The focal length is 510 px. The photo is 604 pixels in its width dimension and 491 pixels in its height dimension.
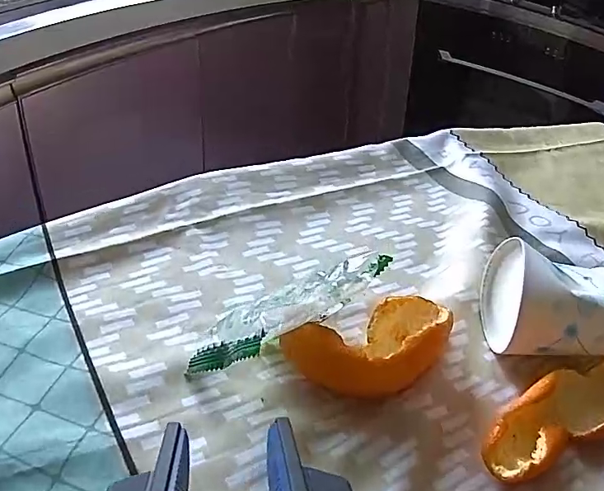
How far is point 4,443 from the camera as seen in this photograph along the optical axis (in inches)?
6.32

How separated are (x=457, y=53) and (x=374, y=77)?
0.293 m

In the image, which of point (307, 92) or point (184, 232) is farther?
point (307, 92)

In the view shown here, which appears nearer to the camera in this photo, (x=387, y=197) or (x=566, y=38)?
(x=387, y=197)

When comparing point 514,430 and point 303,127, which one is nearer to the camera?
point 514,430

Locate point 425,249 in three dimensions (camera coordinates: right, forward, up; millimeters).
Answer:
(75, 302, -1)

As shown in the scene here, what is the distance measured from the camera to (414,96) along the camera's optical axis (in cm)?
166.3

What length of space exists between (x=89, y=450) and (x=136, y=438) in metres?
0.019

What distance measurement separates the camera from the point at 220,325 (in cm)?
22.9

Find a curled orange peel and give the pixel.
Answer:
(372,347)

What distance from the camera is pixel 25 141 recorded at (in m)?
0.525

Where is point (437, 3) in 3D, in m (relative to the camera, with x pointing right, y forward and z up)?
(0.459, 1.487, 0.789)

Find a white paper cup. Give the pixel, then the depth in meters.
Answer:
[567, 310], 0.197 meters

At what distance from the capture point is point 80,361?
20.2 centimetres

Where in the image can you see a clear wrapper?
(287,305)

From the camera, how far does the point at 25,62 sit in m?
0.488

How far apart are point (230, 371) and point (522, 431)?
12.4 centimetres

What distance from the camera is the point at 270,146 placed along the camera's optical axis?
1.076 meters

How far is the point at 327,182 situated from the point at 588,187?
0.259 metres

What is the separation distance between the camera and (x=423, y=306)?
0.230m

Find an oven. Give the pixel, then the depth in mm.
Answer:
[533, 54], 1425 mm
